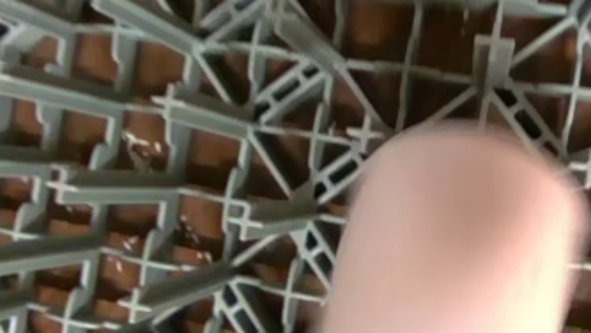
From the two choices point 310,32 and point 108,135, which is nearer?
point 310,32

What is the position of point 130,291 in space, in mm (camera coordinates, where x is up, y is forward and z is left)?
(-67, 323, 87)

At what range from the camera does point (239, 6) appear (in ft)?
0.986

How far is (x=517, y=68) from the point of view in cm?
26.1

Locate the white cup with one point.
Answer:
(443, 294)

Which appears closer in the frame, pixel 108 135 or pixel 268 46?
pixel 268 46

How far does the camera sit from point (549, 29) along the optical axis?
10.13 inches

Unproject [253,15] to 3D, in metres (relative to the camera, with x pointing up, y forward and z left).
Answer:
(0.077, 0.298, 0.020)

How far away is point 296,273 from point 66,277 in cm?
13.3

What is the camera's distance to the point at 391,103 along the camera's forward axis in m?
0.280

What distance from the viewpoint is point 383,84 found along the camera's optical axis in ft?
0.925

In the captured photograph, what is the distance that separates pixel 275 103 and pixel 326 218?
0.206ft

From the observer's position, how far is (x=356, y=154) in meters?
0.275

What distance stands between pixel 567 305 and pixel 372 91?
0.139 meters

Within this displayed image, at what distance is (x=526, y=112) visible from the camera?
9.95 inches

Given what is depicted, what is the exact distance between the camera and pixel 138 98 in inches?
12.78
